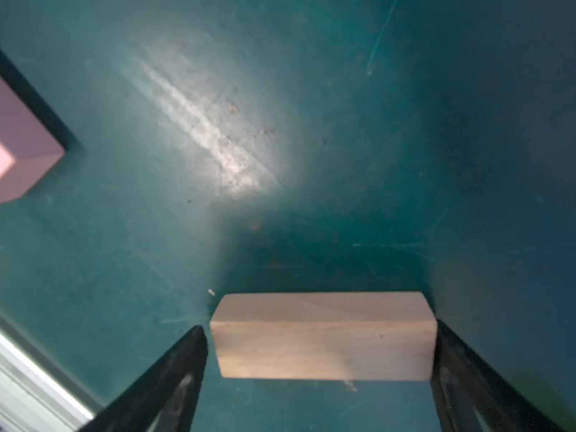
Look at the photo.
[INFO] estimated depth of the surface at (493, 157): 6.6 cm.
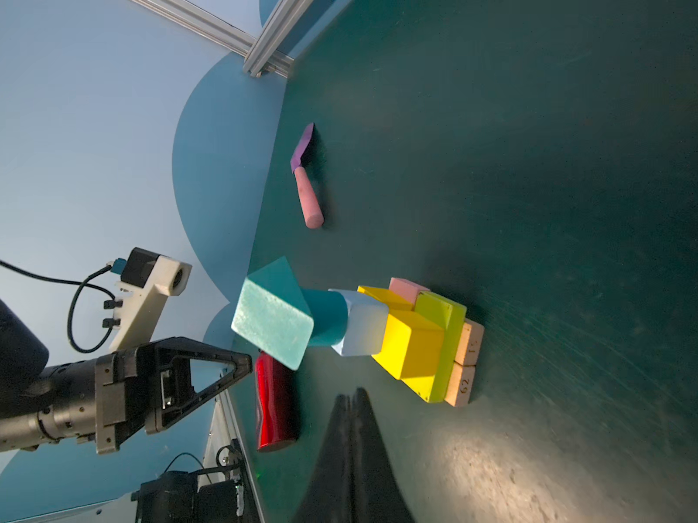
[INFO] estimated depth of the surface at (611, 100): 15.1 cm.
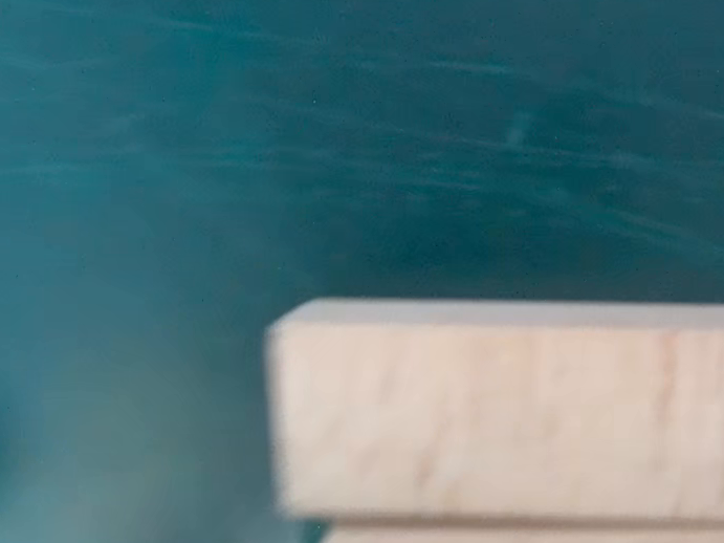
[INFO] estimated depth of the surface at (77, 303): 12.0 cm.
